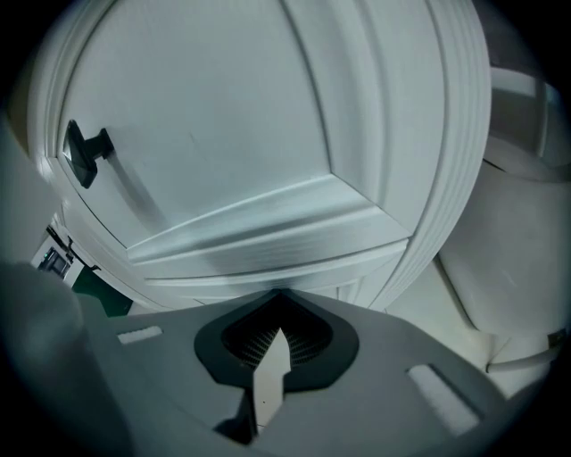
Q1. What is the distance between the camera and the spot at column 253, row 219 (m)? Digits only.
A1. 0.076

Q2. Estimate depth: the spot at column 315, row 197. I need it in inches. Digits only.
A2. 2.6

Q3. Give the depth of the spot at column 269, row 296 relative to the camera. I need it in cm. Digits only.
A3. 9.4

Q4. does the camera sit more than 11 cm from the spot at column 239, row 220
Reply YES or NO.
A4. NO

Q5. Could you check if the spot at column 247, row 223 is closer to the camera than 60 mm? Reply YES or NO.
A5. NO

